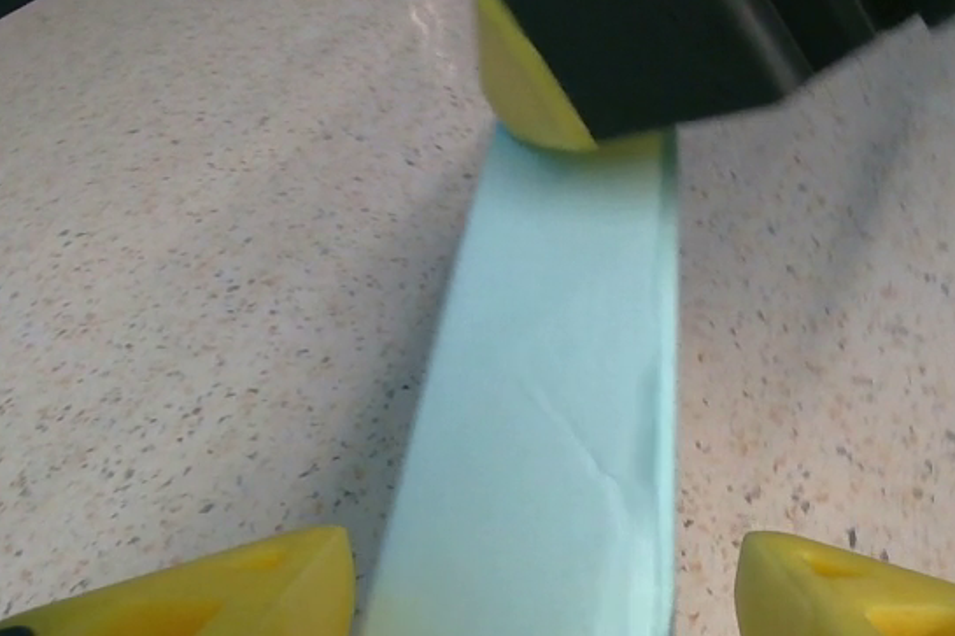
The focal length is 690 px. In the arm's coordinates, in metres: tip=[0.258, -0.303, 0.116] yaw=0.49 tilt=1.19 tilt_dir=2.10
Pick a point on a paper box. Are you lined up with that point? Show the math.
Paper box: at (561, 423)
Going straight down, the gripper lands at: (543, 567)
Gap right in the image ≈ 0.003 m
Gap up in the image ≈ 0.022 m
Image right, in the arm's axes = (cos(yaw), sin(yaw)) = (cos(0.49), sin(0.49)) = (0.882, 0.471)
Image up, in the arm's axes = (-sin(yaw), cos(yaw)) = (-0.471, 0.882)
Move = gap right × image right + gap up × image up = 0.003 × (0.882, 0.471) + 0.022 × (-0.471, 0.882) = (-0.008, 0.021) m
Target = tip + move = (0.258, -0.303) + (-0.008, 0.021) = (0.250, -0.282) m
Distance to move = √((-0.008)² + 0.021²) = 0.022 m
Lined up (within 0.02 m)? 0.022 ≥ 0.02, so no
